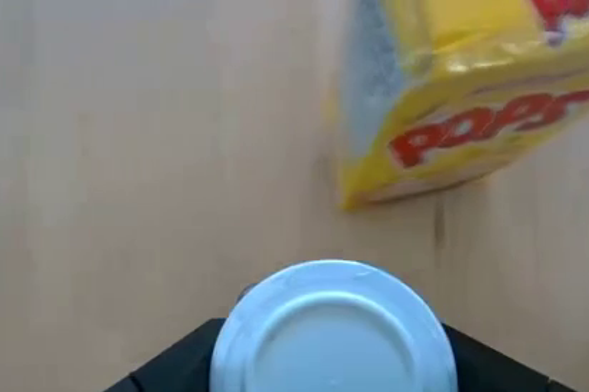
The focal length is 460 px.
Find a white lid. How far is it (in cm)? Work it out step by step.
Pixel: (333, 382)
Edge pixels: (210, 386), (456, 386)
Size in pixels = 456 - 210 = 246 px
Real size: about 4.5 cm
Depth = focal length * real size / size in pixels = 460 * 4.5 / 246 = 8.4 cm
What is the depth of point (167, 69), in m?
0.227
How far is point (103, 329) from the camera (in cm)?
21.3
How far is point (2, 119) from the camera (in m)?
0.227
